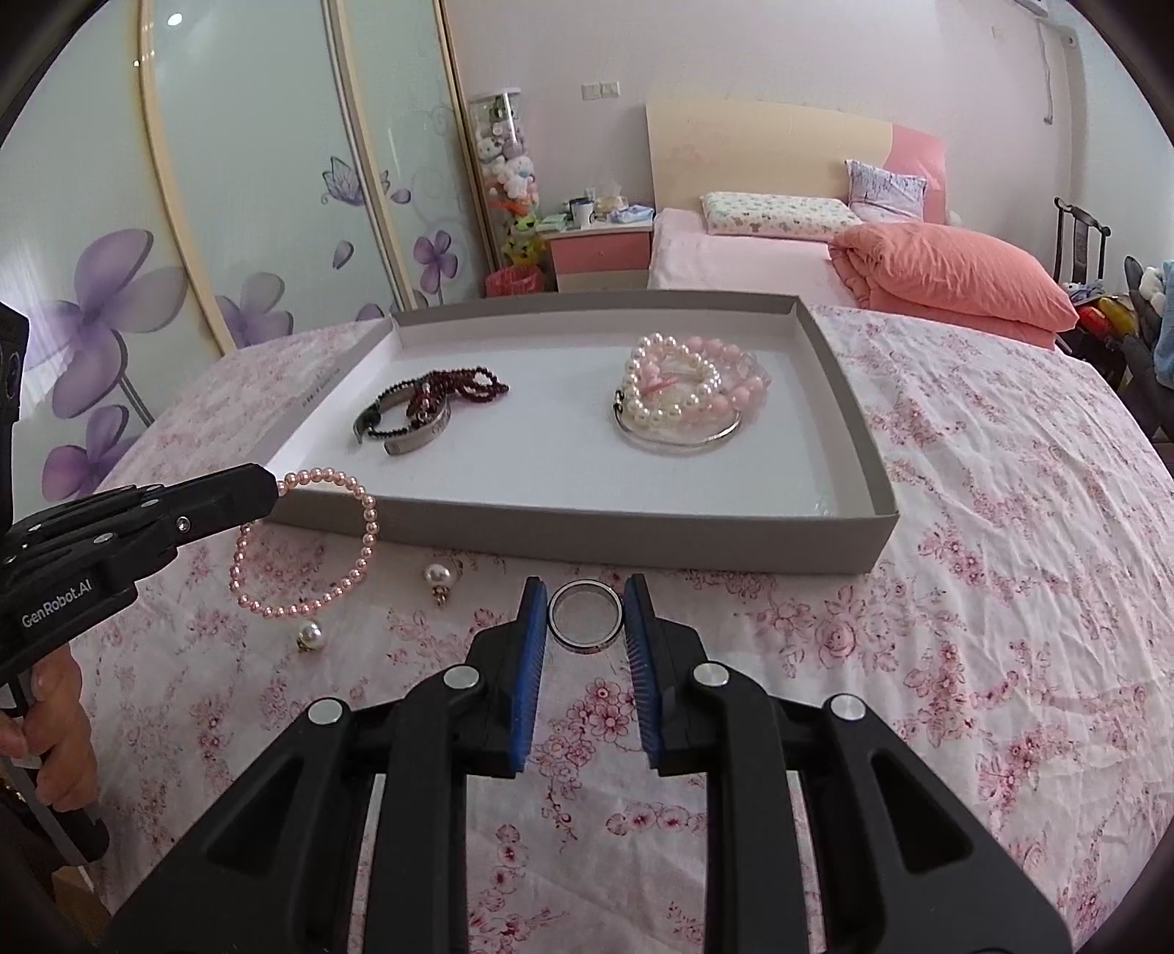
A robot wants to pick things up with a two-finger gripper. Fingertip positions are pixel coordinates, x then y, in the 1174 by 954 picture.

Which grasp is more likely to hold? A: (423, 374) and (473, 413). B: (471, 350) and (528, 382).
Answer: A

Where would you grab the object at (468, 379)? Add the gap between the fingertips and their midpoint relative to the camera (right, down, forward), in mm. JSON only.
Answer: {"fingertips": [[342, 440], [464, 416]], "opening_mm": 87, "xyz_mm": [-115, -29, 261]}

